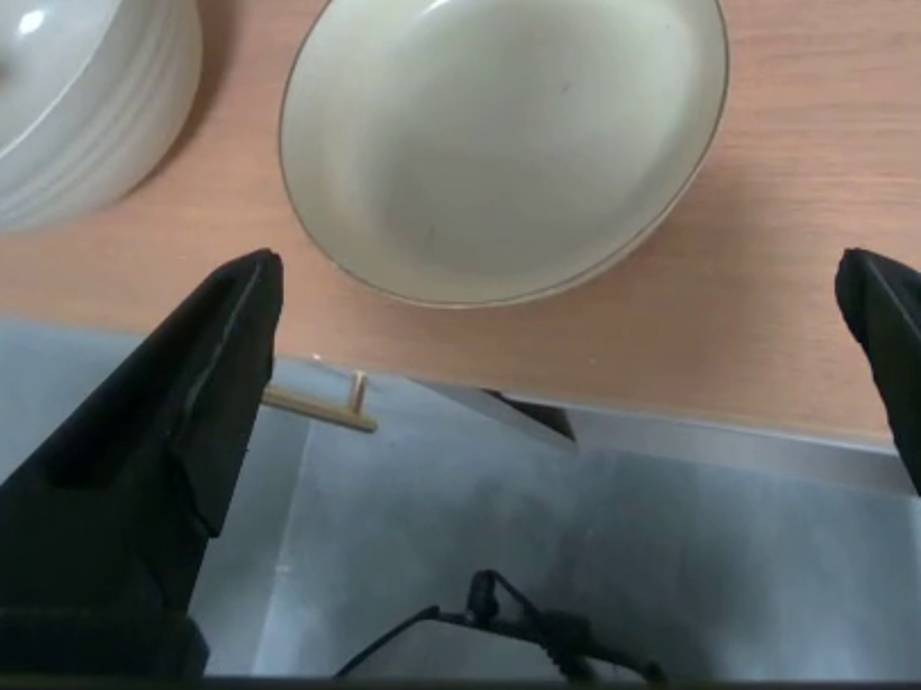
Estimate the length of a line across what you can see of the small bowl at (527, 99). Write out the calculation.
Physical size: about 15.3 cm
Edge pixels: (284, 99), (722, 99)
Size in the image = 722 - 284 = 438 px
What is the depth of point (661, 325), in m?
0.24
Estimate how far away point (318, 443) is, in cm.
111.1
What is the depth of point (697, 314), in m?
0.23
